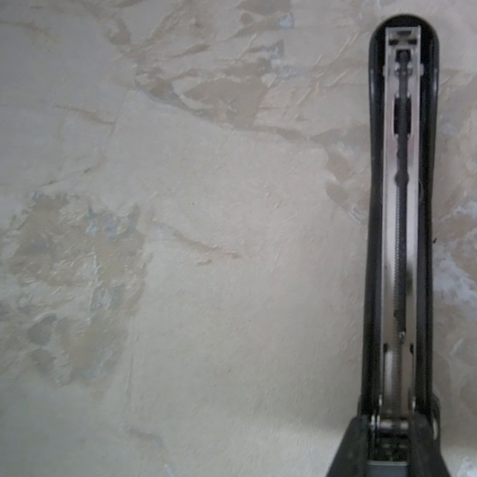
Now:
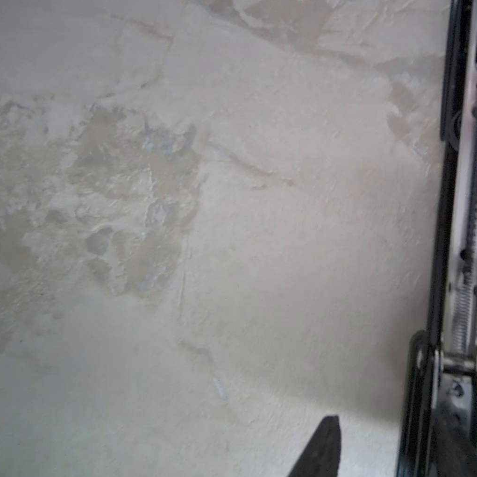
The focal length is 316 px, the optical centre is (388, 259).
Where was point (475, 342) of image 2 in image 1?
[412, 402]
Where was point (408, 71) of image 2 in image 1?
[342, 140]
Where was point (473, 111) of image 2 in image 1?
[395, 177]
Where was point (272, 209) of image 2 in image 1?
[218, 283]
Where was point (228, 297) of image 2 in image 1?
[177, 377]
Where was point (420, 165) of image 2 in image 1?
[359, 228]
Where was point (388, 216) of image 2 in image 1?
[331, 281]
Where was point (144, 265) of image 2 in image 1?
[90, 351]
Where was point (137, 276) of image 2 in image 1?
[82, 364]
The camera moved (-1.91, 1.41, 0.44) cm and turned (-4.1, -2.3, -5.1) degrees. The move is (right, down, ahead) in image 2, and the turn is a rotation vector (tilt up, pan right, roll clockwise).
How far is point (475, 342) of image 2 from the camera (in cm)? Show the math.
Same point in image 1: (412, 402)
Lens distortion: small, but non-square pixels can throw off triangulation
Estimated depth ≈ 10.8 cm
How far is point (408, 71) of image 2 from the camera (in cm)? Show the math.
Same point in image 1: (342, 140)
Lens distortion: small, but non-square pixels can throw off triangulation
Estimated depth ≈ 13.9 cm
